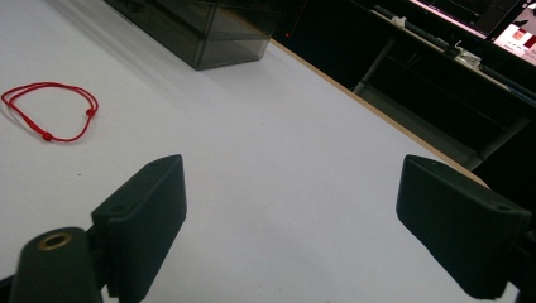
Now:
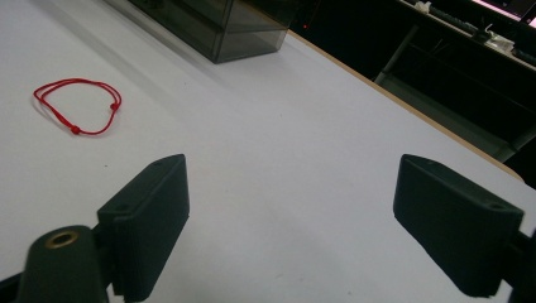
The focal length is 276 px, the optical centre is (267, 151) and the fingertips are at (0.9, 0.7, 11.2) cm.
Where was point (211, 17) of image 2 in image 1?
[194, 24]
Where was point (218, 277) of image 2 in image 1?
[196, 289]
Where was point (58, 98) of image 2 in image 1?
[28, 102]
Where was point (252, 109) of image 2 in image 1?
[233, 117]
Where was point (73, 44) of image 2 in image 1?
[47, 46]
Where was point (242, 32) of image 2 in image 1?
[224, 39]
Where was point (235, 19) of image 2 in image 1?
[218, 27]
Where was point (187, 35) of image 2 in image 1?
[169, 42]
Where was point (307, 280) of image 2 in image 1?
[287, 291]
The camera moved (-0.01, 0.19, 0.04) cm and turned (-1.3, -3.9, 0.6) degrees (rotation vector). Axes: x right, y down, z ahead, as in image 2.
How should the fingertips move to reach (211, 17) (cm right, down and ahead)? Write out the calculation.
In image 1: (194, 24)
Lens distortion: small
Without the rotation = (194, 24) rotated by (1.3, 3.9, -0.6) degrees = (212, 19)
Disparity in y = 19 − 17 = 2 px, too small to triangulate
Estimated depth ≈ 27.7 cm
Right of the camera ≈ -5.6 cm
Down from the camera ≈ -13.6 cm
Offset = (right, down, depth) − fingertips = (-5.6, -13.6, 27.7) − (0.9, 0.7, 11.2) = (-6.5, -14.3, 16.5) cm
Would closing now pinch that exact spot? no
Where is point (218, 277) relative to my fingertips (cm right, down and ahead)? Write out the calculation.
In image 1: (196, 289)
Lens distortion: small
Without the rotation = (196, 289) rotated by (1.3, 3.9, -0.6) degrees = (218, 280)
Disparity in y = 280 − 277 = 3 px, too small to triangulate
Estimated depth ≈ 13.5 cm
Right of the camera = (x − centre x) × depth ÷ focal length = (218 − 267) × 13.5 ÷ 276 = -2.4 cm
Down from the camera = (y − centre y) × depth ÷ focal length = (277 − 151) × 13.5 ÷ 276 = 6.2 cm
Offset = (right, down, depth) − fingertips = (-2.4, 6.2, 13.5) − (0.9, 0.7, 11.2) = (-3.3, 5.5, 2.3) cm
Would closing now pinch that exact spot? no
